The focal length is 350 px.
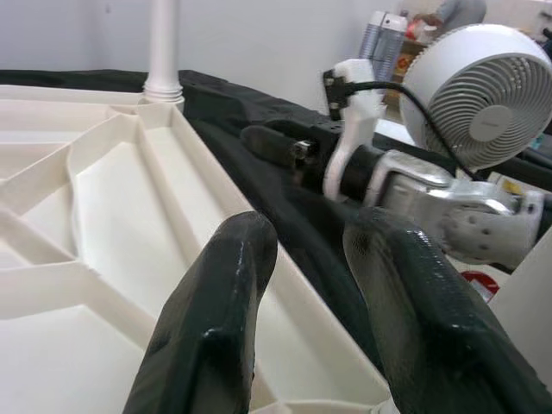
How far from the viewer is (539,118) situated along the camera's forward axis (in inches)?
16.90

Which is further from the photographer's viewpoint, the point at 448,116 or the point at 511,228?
the point at 448,116

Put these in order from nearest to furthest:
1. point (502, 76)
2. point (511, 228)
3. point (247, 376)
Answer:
point (247, 376) < point (511, 228) < point (502, 76)

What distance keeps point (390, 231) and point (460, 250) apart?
220 millimetres

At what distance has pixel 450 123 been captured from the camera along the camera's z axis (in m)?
0.432

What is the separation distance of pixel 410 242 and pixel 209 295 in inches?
1.61

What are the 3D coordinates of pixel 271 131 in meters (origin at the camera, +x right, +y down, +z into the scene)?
(-0.007, -0.065, 0.308)

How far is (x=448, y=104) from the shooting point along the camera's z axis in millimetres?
419

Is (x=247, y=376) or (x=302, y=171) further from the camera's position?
(x=302, y=171)

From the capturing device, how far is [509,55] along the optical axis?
1.281 ft

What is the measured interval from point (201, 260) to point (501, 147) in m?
0.495

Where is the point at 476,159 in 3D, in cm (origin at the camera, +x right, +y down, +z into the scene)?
(25.9, -6.1, 45.8)

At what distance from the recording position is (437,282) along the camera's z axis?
0.203 ft

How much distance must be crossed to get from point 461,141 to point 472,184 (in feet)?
0.699

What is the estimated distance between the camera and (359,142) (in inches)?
10.94

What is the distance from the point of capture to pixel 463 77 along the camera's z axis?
1.322 feet

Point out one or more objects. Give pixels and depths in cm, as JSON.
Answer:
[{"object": "white fan", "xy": [483, 86], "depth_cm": 40.9}]

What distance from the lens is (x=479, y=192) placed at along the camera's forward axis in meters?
0.253
